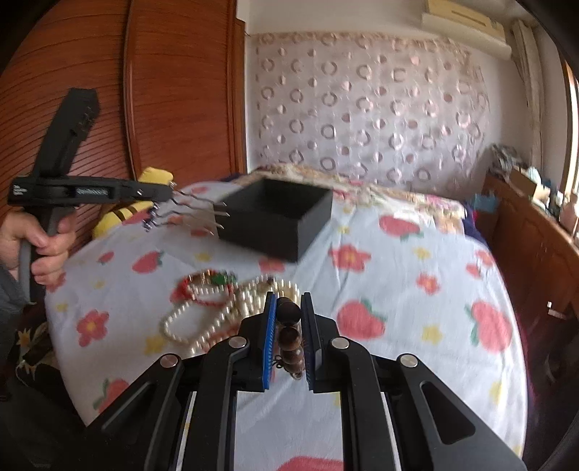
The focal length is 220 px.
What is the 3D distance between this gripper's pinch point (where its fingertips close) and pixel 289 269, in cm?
13.3

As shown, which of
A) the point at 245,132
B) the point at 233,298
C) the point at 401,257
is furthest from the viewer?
the point at 245,132

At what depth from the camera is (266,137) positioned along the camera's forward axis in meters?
2.18

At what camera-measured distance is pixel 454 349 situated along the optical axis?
0.507 feet

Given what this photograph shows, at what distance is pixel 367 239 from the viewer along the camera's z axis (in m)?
0.31

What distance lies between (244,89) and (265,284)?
2.41m

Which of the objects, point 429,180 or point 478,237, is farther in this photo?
point 429,180

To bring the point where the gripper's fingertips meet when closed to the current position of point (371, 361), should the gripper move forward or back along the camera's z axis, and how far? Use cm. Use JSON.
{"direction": "back", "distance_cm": 6.1}

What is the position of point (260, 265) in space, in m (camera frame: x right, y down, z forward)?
(-0.034, 0.025, 0.270)

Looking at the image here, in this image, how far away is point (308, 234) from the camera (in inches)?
10.85

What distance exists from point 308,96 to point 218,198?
1897 mm

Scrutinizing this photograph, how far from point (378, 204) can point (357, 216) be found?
827 mm

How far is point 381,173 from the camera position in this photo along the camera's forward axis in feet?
6.27

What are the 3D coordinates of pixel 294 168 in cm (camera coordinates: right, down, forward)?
(3.7, -50.5, 142.9)

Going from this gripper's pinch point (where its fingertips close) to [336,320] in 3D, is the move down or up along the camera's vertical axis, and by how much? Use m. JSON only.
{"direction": "down", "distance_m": 0.036}

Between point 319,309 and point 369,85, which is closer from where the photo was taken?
point 319,309

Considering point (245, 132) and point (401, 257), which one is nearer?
point (401, 257)

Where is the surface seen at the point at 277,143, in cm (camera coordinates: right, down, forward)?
(-11.5, -105.4, 216.8)

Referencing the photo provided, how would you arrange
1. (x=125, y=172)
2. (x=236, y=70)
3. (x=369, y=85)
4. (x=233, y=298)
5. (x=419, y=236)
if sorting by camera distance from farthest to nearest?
(x=369, y=85) > (x=236, y=70) > (x=125, y=172) > (x=419, y=236) > (x=233, y=298)

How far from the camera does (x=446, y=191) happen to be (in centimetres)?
166.6

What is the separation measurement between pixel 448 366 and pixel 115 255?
1.491ft

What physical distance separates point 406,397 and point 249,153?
2.58 meters

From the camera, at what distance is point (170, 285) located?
0.23 meters

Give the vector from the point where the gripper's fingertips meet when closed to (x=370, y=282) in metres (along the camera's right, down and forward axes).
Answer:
(0.092, 0.007, 0.112)

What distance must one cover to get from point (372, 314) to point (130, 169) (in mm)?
1024

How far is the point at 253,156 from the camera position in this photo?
2348 mm

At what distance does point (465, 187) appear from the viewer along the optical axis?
5.060ft
